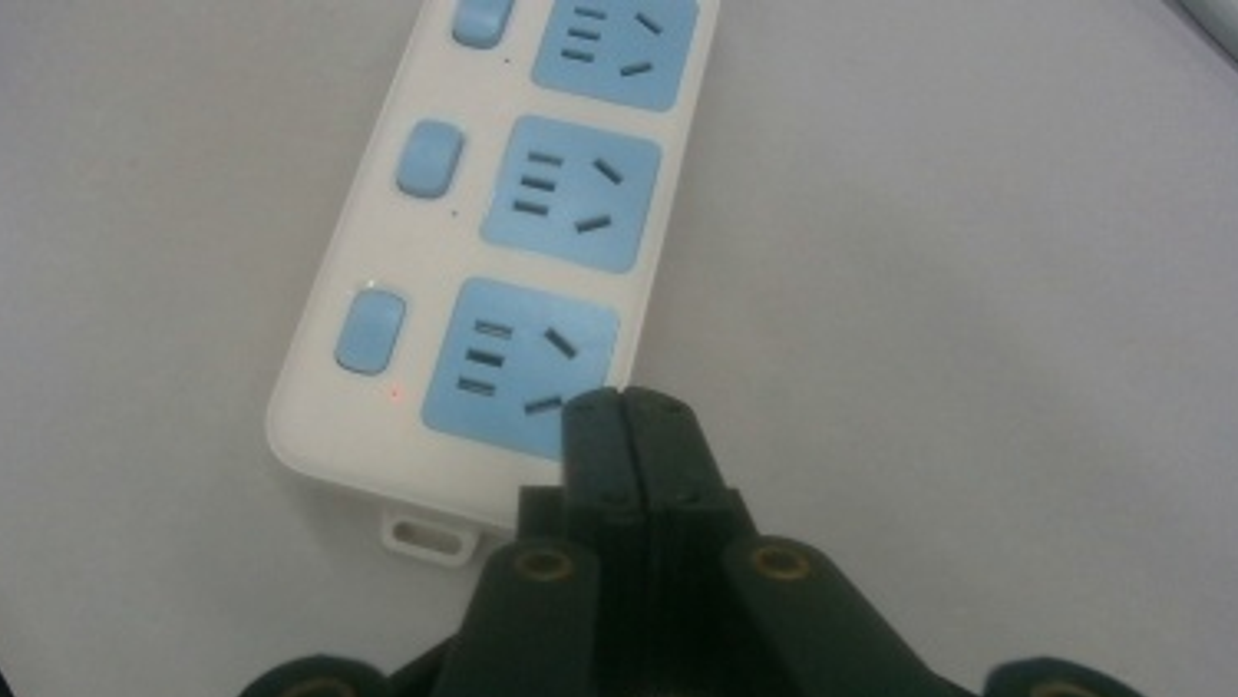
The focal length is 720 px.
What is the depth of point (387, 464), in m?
0.14
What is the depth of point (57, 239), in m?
0.19
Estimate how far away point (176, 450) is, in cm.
17.2
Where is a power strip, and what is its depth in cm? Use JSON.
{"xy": [519, 249], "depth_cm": 15.4}
